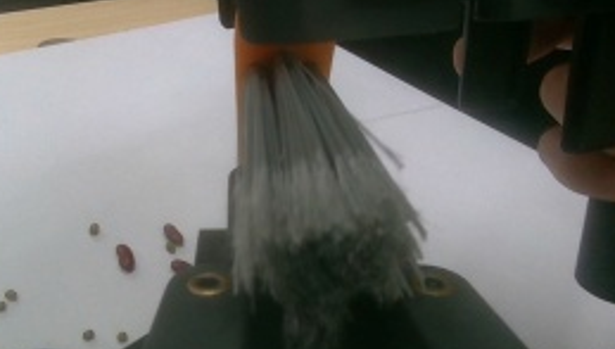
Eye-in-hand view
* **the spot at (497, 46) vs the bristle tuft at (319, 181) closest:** bristle tuft at (319, 181)
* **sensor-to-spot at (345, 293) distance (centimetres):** 7
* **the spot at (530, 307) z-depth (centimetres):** 33
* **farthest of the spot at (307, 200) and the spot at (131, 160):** spot at (131, 160)
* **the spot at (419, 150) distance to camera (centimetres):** 44
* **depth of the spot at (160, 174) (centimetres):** 31
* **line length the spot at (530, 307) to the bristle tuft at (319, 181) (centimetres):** 30
